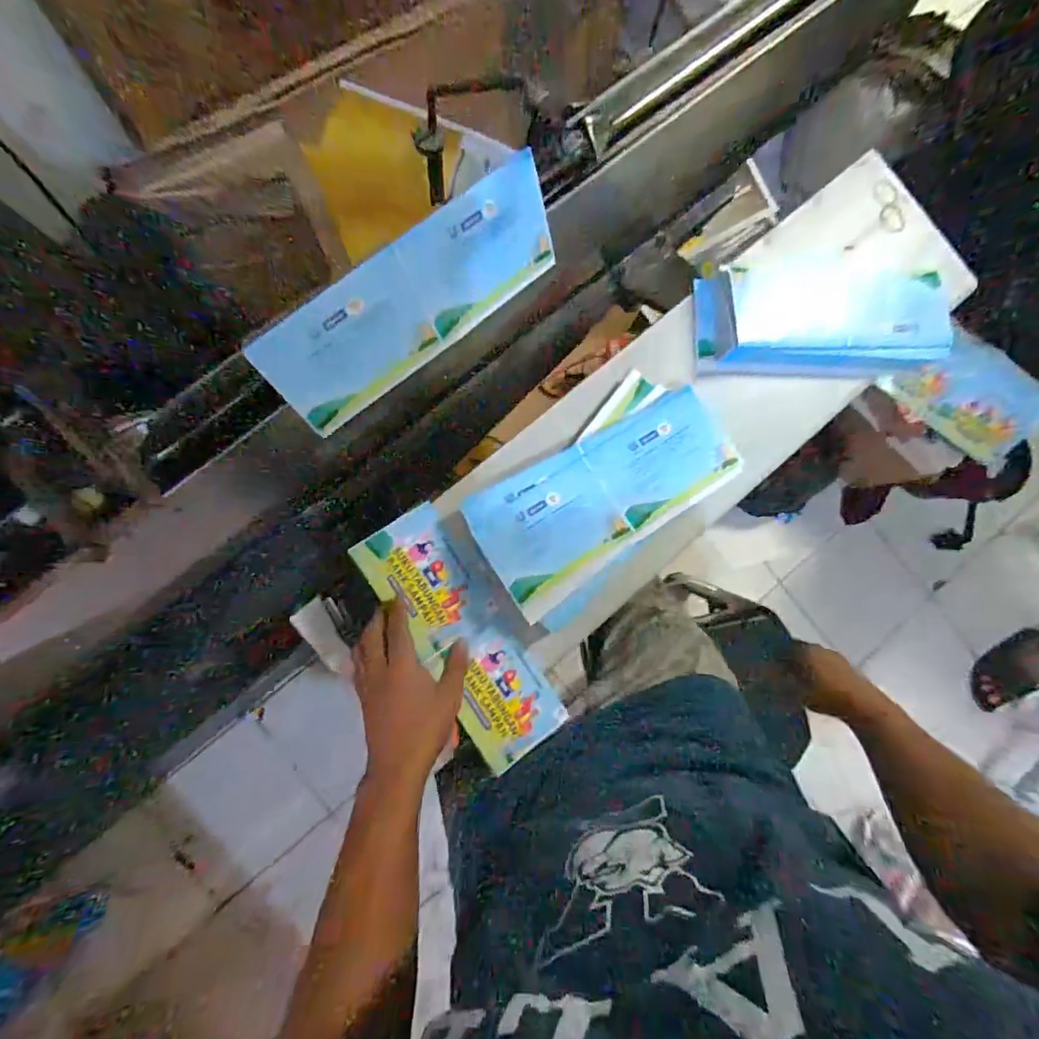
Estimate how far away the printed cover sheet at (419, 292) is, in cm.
48.1
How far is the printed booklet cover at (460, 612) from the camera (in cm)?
58.7
